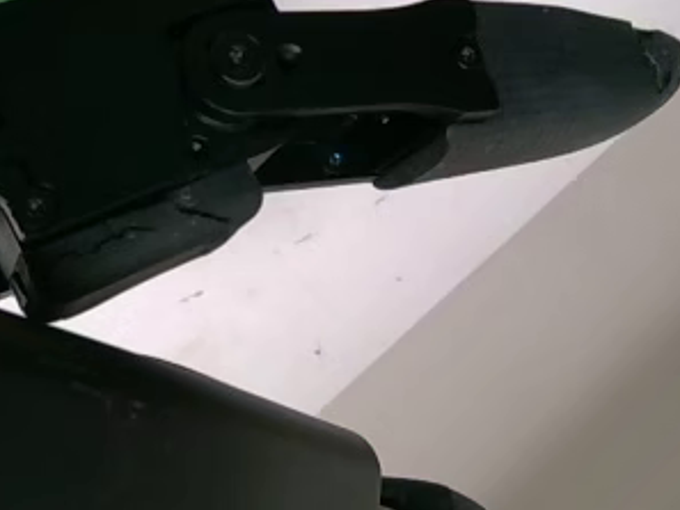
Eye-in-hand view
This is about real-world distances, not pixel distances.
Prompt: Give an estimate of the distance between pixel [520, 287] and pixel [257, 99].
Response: 75.7cm

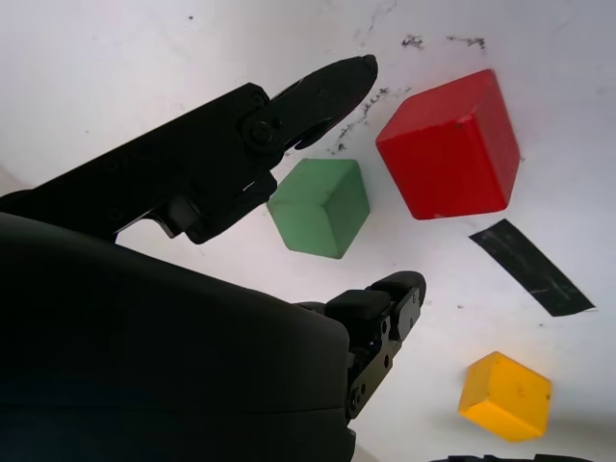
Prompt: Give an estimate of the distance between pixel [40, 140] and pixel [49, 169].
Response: 7.0cm

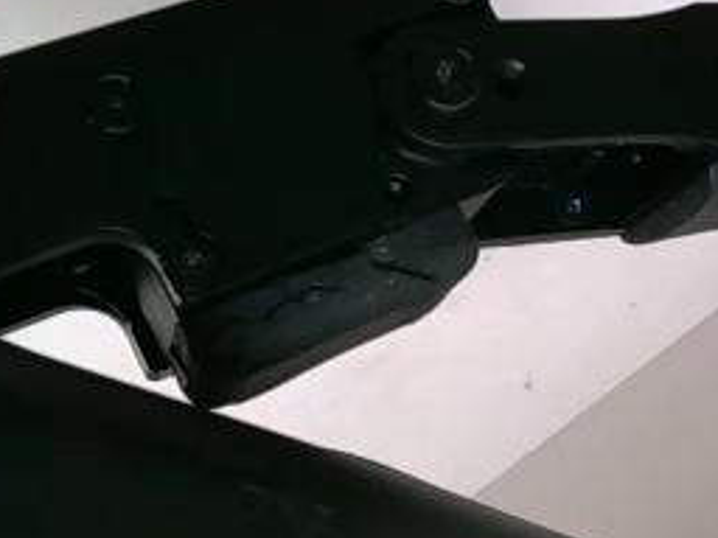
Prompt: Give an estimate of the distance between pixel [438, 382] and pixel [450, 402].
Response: 2.6cm

